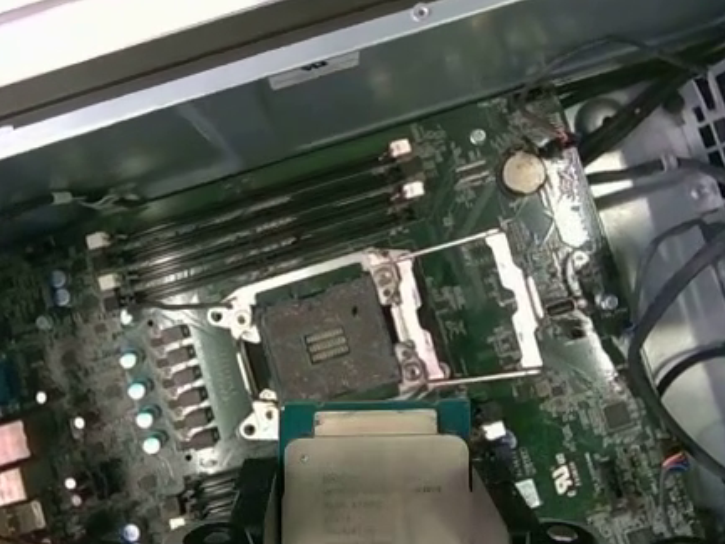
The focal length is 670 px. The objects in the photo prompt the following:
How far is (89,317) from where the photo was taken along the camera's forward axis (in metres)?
0.32

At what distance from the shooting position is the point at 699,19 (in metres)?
0.30

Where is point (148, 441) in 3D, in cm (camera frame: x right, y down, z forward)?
(-9.9, 7.8, 30.8)

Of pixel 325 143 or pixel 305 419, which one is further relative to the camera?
pixel 325 143

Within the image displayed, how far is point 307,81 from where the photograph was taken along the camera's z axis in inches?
8.69

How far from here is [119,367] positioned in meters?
0.32

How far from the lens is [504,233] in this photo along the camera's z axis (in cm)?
32.2

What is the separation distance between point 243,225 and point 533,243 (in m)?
0.14

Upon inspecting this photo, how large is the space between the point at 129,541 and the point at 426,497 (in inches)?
8.17

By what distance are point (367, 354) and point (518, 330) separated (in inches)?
2.84

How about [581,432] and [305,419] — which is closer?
[305,419]

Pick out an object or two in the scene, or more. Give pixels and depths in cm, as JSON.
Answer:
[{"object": "cpu cover", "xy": [483, 308], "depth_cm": 32.1}]

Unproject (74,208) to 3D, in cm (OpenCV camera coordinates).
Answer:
(-13.0, -2.9, 29.3)

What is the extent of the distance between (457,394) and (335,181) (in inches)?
4.57

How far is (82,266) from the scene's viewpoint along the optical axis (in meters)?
0.32

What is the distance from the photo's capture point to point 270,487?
0.463ft

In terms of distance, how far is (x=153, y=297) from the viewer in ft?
1.04

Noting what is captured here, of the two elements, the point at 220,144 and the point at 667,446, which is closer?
the point at 220,144
